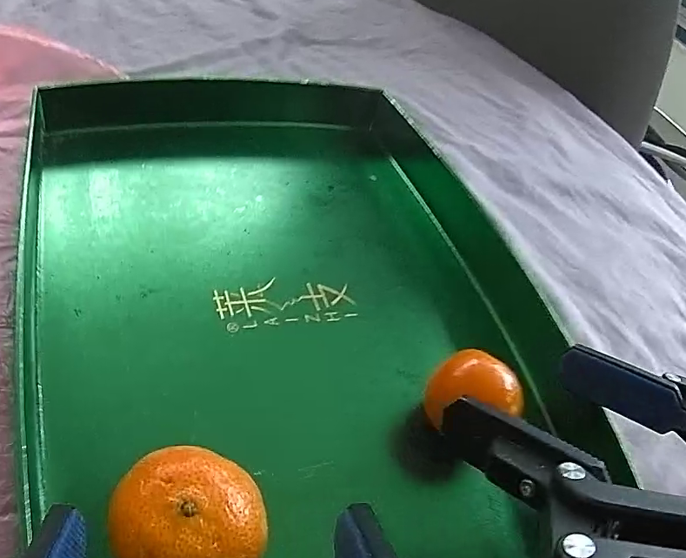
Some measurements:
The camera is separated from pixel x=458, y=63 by 50.8 cm.
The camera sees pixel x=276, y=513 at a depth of 16.4 cm.
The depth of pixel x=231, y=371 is 19.7 cm.
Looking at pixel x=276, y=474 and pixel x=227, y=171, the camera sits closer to pixel x=276, y=474.
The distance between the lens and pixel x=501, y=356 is 24.8 cm.
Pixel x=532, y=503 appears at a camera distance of 12.5 cm.
